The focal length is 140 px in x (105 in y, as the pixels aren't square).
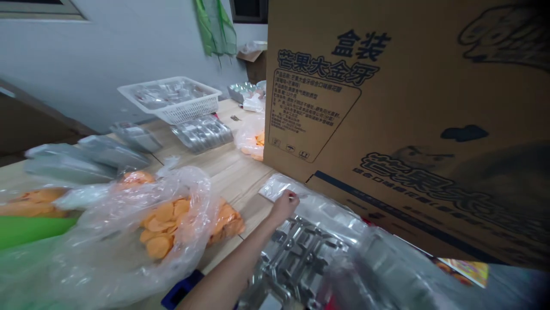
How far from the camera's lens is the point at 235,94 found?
3.275 ft

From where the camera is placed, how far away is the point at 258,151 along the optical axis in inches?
25.20

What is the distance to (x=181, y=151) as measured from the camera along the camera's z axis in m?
0.66

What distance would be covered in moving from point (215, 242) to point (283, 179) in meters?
0.34

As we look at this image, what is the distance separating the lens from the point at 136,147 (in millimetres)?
595

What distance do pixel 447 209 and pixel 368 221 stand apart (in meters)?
0.24

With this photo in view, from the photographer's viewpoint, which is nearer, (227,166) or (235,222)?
(235,222)

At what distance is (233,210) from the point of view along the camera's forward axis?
1.554ft

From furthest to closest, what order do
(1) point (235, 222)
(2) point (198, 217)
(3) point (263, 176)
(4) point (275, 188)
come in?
(3) point (263, 176) > (4) point (275, 188) > (1) point (235, 222) > (2) point (198, 217)

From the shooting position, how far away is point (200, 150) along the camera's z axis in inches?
25.18

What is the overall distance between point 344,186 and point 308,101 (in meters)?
0.35

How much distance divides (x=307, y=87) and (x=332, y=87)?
48 millimetres

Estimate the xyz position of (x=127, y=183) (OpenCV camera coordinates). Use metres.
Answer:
(-0.538, 0.141, 0.480)

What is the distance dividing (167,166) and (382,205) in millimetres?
826

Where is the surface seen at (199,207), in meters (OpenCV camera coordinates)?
(-0.211, 0.191, 0.361)

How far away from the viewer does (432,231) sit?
0.35 m

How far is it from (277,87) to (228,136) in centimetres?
47.8

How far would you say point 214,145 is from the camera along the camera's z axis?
26.33 inches

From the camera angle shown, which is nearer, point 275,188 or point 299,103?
point 299,103

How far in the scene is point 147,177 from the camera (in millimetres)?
518

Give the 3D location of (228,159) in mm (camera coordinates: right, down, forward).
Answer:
(-241, 35, 657)

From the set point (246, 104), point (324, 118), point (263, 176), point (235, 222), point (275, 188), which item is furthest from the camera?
point (246, 104)

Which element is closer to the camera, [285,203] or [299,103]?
[299,103]
